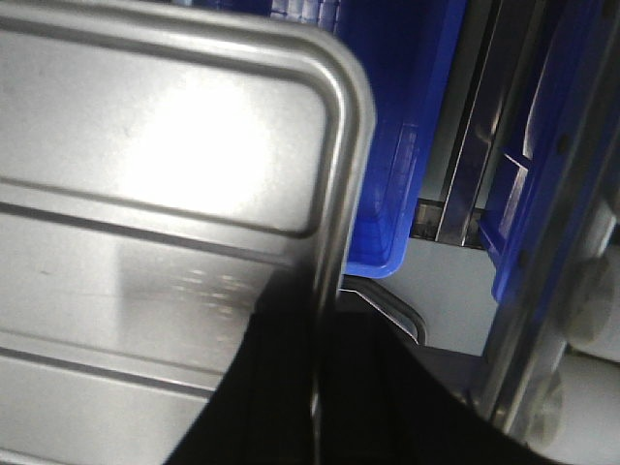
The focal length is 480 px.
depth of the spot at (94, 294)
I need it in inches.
4.7 inches
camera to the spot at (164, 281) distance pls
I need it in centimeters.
11.6 centimeters
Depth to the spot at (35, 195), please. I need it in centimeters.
11.1 centimeters
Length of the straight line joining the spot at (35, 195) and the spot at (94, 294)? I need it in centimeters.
2.8 centimeters
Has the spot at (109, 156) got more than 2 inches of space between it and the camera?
yes
